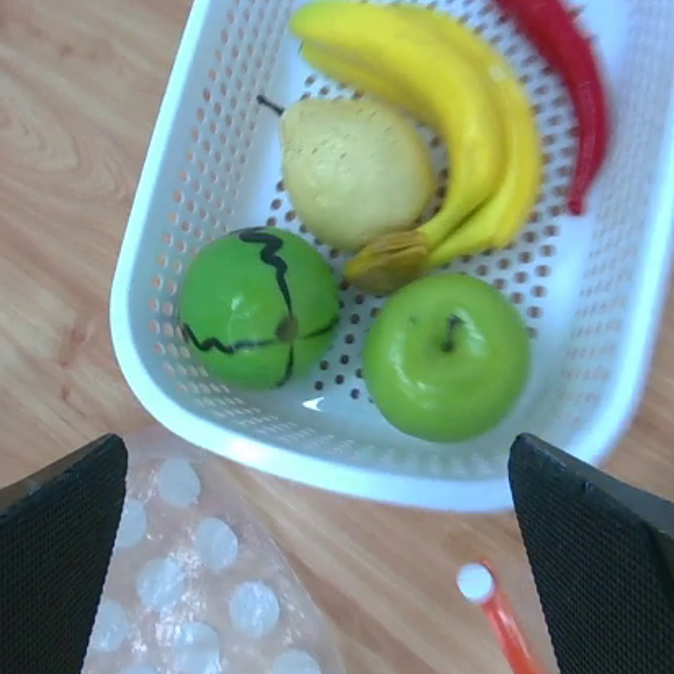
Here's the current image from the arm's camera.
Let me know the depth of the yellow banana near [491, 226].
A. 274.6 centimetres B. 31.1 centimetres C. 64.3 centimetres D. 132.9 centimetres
B
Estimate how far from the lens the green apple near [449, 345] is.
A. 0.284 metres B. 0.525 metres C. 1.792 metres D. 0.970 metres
A
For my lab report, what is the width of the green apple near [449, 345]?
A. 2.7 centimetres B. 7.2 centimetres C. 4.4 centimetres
B
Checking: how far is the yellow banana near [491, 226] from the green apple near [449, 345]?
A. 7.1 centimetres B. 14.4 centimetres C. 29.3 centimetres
A
